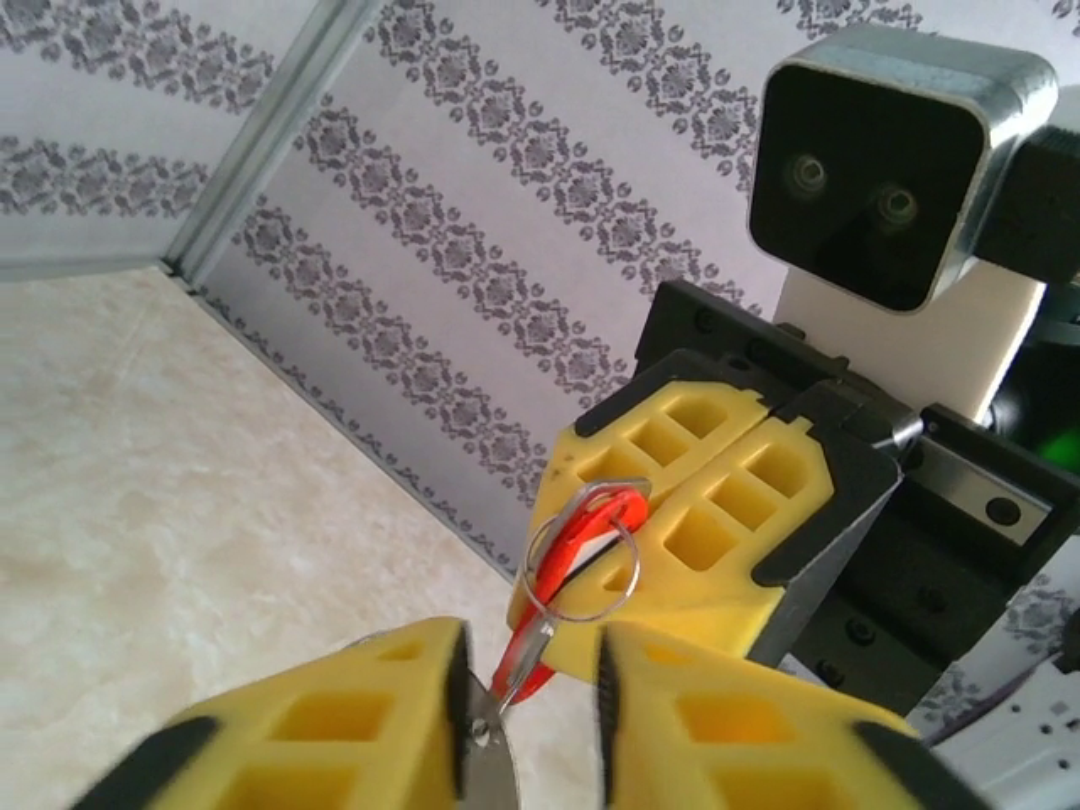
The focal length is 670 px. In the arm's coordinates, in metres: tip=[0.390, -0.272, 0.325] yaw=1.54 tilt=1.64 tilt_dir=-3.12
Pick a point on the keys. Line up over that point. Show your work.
Keys: pixel (588, 520)
Spot straight below the gripper: below the picture
Error right in the picture ≈ -0.001 m
Error up in the picture ≈ 0.018 m
Picture right, in the arm's axes = (cos(yaw), sin(yaw)) = (cos(1.54), sin(1.54)) = (0.031, 1.000)
Picture up, in the arm's axes = (-sin(yaw), cos(yaw)) = (-1.000, 0.031)
Move = error right * picture right + error up * picture up = -0.001 * (0.031, 1.000) + 0.018 * (-1.000, 0.031) = (-0.018, 0.000) m
New position = tip + move = (0.390, -0.272) + (-0.018, 0.000) = (0.372, -0.272) m
Length of the move = sqrt((-0.018)^2 + 0.000^2) = 0.018 m
Lined up before the move (within 0.02 m)? 0.018 < 0.02, so yes
